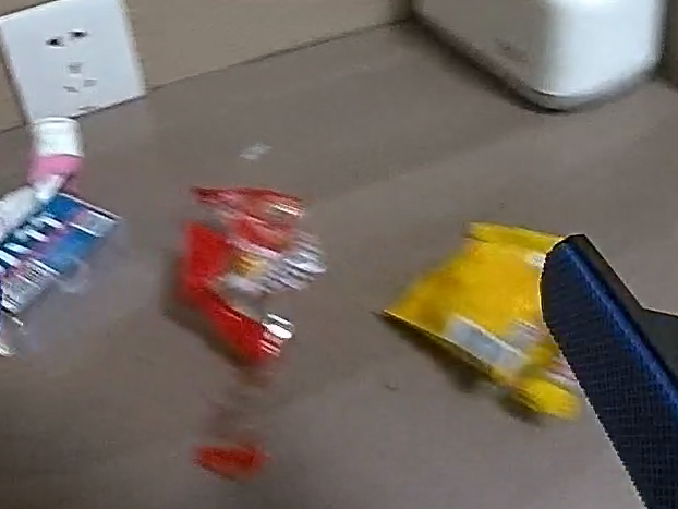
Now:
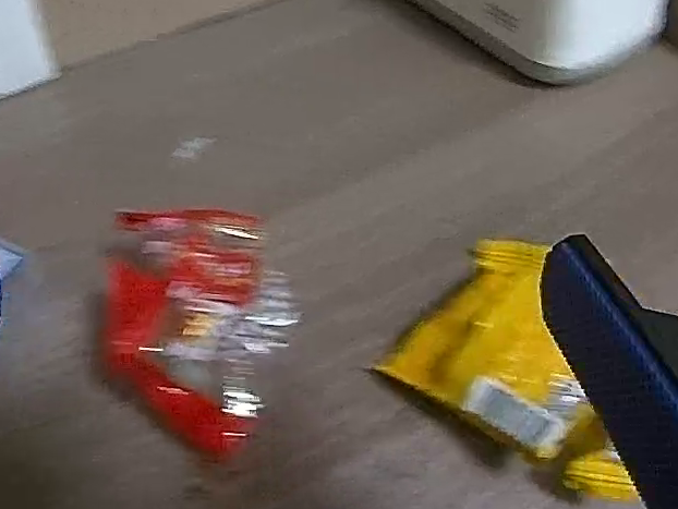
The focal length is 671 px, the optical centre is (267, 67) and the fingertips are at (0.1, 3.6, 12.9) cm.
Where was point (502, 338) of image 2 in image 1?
[481, 291]
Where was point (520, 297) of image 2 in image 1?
[498, 261]
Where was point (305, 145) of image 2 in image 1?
[345, 151]
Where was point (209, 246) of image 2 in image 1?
[262, 215]
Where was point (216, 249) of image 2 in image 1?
[267, 217]
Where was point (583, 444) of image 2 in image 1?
[534, 371]
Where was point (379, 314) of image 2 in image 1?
[390, 275]
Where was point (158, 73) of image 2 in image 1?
[230, 93]
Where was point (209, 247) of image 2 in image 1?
[262, 216]
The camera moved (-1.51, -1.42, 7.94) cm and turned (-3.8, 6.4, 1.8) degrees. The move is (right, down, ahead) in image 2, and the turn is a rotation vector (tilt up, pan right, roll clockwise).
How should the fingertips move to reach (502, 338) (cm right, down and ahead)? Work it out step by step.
Same point in image 1: (481, 291)
Lens distortion: too large to triangulate
Depth ≈ 18.9 cm
Right of the camera ≈ 7.4 cm
Down from the camera ≈ 8.5 cm
From the fingertips = (right, down, depth) - fingertips = (7.4, 8.5, 18.9) - (0.1, 3.6, 12.9) = (7.3, 4.9, 6.0) cm
Between the fingers? no
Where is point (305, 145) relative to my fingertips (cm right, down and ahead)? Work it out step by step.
Same point in image 1: (345, 151)
Lens distortion: small
Corrected for the turn = (345, 151) rotated by (3.8, -6.4, -1.8) degrees = (271, 104)
Shift in y = 104 - 145 = -41 px
Pixels from centre = 104 - 67 = 37 px
Depth = (focal length × move down - pixels from centre × move ahead) / shift = (671 × (-1.42) - 37 × 7.94) / (-41) = (-952.82 - 293.78) / (-41) = -1246.6 / (-41) = 30.4 cm
Right of the camera = (x - centre x) × depth / focal length = (305 - 267) × 30.4 / 671 = 1.7 cm
Down from the camera = (y - centre y) × depth / focal length = (145 - 67) × 30.4 / 671 = 3.5 cm
From the fingertips = (right, down, depth) - fingertips = (1.7, 3.5, 30.4) - (0.1, 3.6, 12.9) = (1.6, -0.1, 17.5) cm
Between the fingers? no
